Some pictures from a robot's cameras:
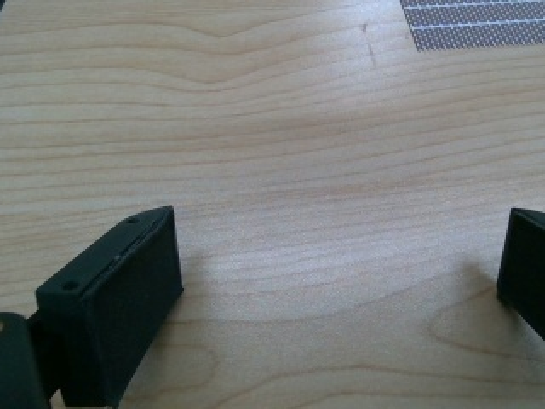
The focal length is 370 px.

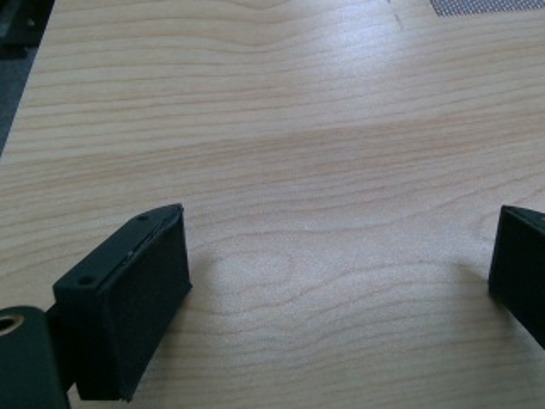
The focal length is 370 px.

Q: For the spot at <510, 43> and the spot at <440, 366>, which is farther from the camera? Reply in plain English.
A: The spot at <510, 43> is farther.
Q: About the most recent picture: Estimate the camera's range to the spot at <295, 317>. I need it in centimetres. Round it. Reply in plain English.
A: About 10 cm from the camera.
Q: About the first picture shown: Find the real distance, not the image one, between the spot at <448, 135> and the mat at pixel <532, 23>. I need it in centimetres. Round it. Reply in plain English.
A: Looks like 7 cm.
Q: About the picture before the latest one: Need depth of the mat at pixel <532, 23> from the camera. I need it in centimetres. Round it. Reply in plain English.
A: It's about 14 cm away.
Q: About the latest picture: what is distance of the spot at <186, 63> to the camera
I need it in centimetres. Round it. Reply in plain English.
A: Maybe 15 cm.
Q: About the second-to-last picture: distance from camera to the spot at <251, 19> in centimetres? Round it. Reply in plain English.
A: Depth: 15 cm.
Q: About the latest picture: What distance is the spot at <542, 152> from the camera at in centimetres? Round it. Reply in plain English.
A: Estimated at 12 cm.
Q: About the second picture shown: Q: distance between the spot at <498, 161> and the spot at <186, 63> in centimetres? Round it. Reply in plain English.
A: approx 12 cm
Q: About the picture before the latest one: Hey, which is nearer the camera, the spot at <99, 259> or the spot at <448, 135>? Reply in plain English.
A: Closer: the spot at <99, 259>
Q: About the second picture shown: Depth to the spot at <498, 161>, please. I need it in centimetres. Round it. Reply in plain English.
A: 12 cm from the camera.
